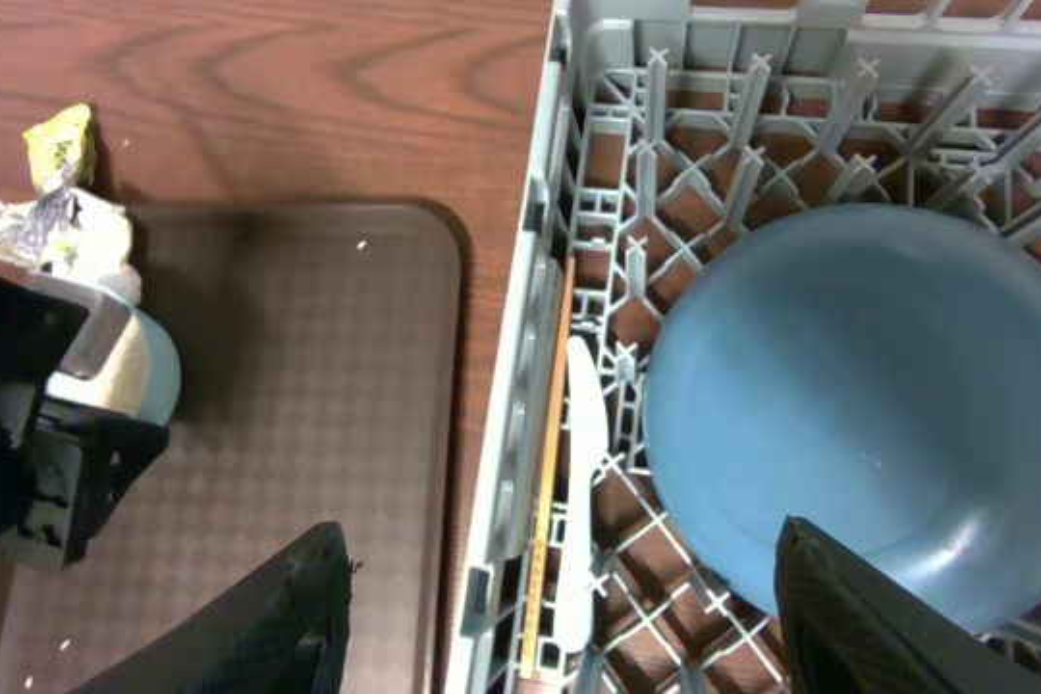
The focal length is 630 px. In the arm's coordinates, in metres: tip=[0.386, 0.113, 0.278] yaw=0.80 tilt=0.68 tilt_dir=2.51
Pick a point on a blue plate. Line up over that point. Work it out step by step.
Blue plate: pixel (883, 396)
Spot straight below the gripper: (621, 519)
Error right in the image ≈ 0.104 m
Error up in the image ≈ 0.049 m
Image right, in the arm's axes = (cos(yaw), sin(yaw)) = (cos(0.80), sin(0.80)) = (0.697, 0.717)
Image up, in the arm's axes = (-sin(yaw), cos(yaw)) = (-0.717, 0.697)
Move = error right × image right + error up × image up = 0.104 × (0.697, 0.717) + 0.049 × (-0.717, 0.697) = (0.037, 0.109) m
Goal = tip + move = (0.386, 0.113) + (0.037, 0.109) = (0.423, 0.222) m
Distance to move = √(0.037² + 0.109²) = 0.115 m
Lined up already (within 0.02 m)? 0.115 ≥ 0.02, so no
